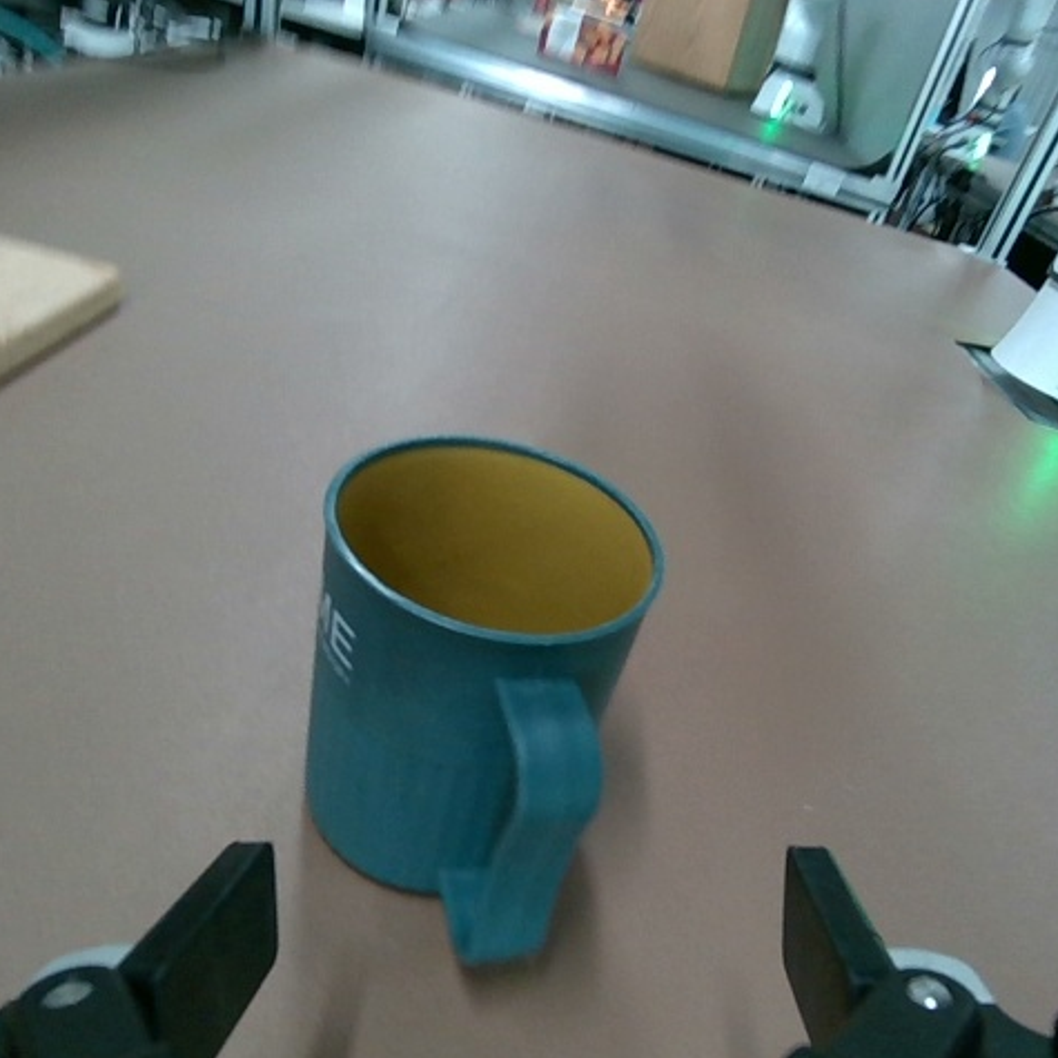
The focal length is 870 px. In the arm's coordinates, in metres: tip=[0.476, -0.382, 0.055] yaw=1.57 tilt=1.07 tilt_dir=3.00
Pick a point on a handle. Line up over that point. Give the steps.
Handle: pixel (500, 905)
Spot straight below the gripper: (475, 1030)
Offset right in the picture: about -0.002 m
Offset up in the picture: about 0.010 m
Picture right, in the arm's axes = (cos(yaw), sin(yaw)) = (cos(1.57), sin(1.57)) = (0.001, 1.000)
Picture up, in the arm's axes = (-sin(yaw), cos(yaw)) = (-1.000, 0.001)
Move = offset right * picture right + offset up * picture up = -0.002 * (0.001, 1.000) + 0.010 * (-1.000, 0.001) = (-0.010, -0.002) m
Target = tip + move = (0.476, -0.382) + (-0.010, -0.002) = (0.466, -0.384) m
Length of the move = sqrt((-0.010)^2 + (-0.002)^2) = 0.010 m
Lined up before the move (within 0.02 m)? 0.010 < 0.02, so yes
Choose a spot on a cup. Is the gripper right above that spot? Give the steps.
Cup: pixel (488, 571)
Spot straight below the gripper: (475, 1030)
Offset right in the picture: about -0.016 m
Offset up in the picture: about 0.098 m
Picture right, in the arm's axes = (cos(yaw), sin(yaw)) = (cos(1.57), sin(1.57)) = (0.001, 1.000)
Picture up, in the arm's axes = (-sin(yaw), cos(yaw)) = (-1.000, 0.001)
Move = offset right * picture right + offset up * picture up = -0.016 * (0.001, 1.000) + 0.098 * (-1.000, 0.001) = (-0.098, -0.016) m
Target = tip + move = (0.476, -0.382) + (-0.098, -0.016) = (0.378, -0.398) m
Length of the move = sqrt((-0.098)^2 + (-0.016)^2) = 0.099 m
Lined up (within 0.02 m)? 0.099 >= 0.02, so no
